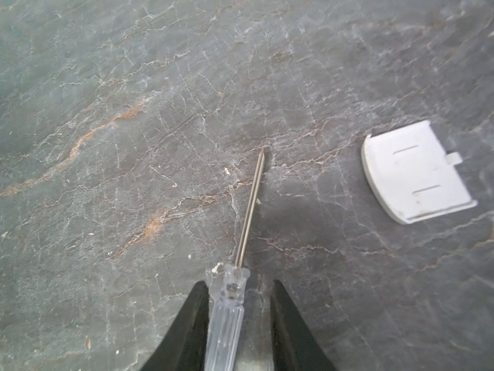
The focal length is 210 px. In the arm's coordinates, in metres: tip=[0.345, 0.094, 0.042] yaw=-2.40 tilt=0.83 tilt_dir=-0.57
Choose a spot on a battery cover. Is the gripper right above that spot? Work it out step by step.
Battery cover: pixel (413, 173)
Spot straight below the gripper: (251, 285)
Offset right in the picture: about 0.093 m
Offset up in the picture: about 0.056 m
Picture right, in the arm's axes = (cos(yaw), sin(yaw)) = (cos(-2.40), sin(-2.40)) = (-0.737, -0.675)
Picture up, in the arm's axes = (-sin(yaw), cos(yaw)) = (0.675, -0.737)
Move = offset right * picture right + offset up * picture up = 0.093 * (-0.737, -0.675) + 0.056 * (0.675, -0.737) = (-0.031, -0.104) m
Goal = tip + move = (0.345, 0.094) + (-0.031, -0.104) = (0.314, -0.010) m
Distance to move = sqrt((-0.031)^2 + (-0.104)^2) = 0.109 m
Lined up (within 0.02 m)? 0.109 >= 0.02, so no
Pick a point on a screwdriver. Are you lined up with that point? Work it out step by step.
Screwdriver: pixel (226, 314)
Spot straight below the gripper: (251, 285)
Offset right in the picture: about -0.015 m
Offset up in the picture: about -0.015 m
Picture right, in the arm's axes = (cos(yaw), sin(yaw)) = (cos(-2.40), sin(-2.40)) = (-0.737, -0.675)
Picture up, in the arm's axes = (-sin(yaw), cos(yaw)) = (0.675, -0.737)
Move = offset right * picture right + offset up * picture up = -0.015 * (-0.737, -0.675) + (-0.015) * (0.675, -0.737) = (0.001, 0.021) m
Goal = tip + move = (0.345, 0.094) + (0.001, 0.021) = (0.346, 0.115) m
Distance to move = sqrt(0.001^2 + 0.021^2) = 0.021 m
Lined up (within 0.02 m)? 0.021 >= 0.02, so no
